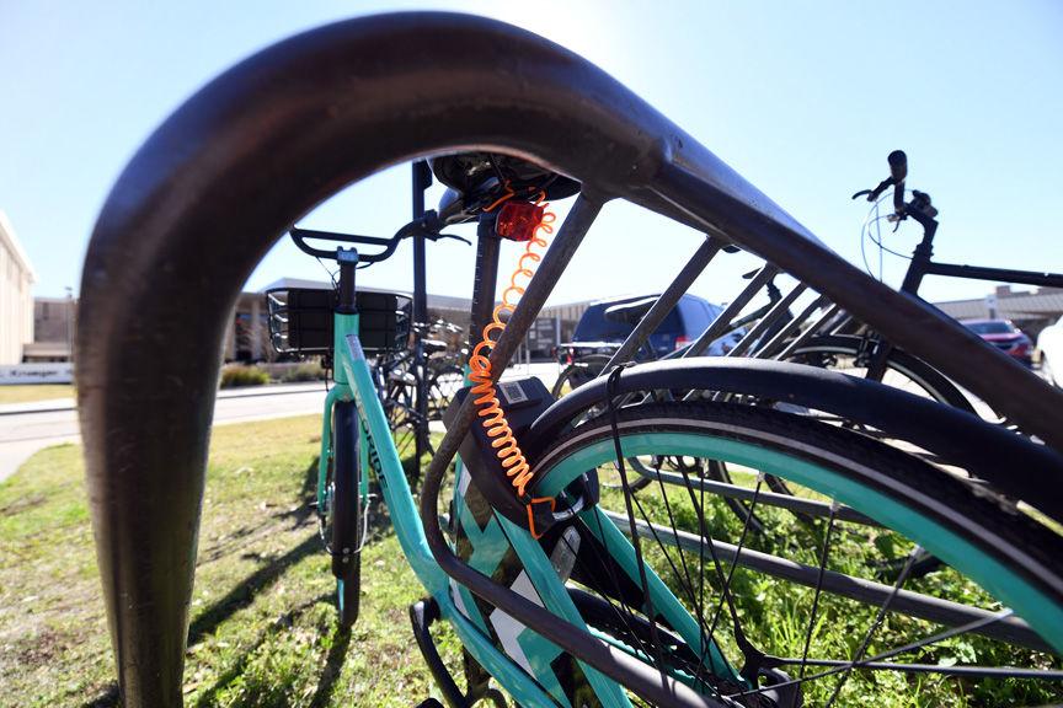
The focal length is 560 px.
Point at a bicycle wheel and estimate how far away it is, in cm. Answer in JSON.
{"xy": [855, 366], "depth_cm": 151.1}
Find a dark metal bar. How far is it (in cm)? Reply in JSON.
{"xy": [847, 586], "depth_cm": 86.3}
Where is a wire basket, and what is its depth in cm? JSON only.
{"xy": [318, 320], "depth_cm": 146.2}
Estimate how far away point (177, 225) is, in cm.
43.0
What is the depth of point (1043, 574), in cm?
50.5
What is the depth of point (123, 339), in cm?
44.3
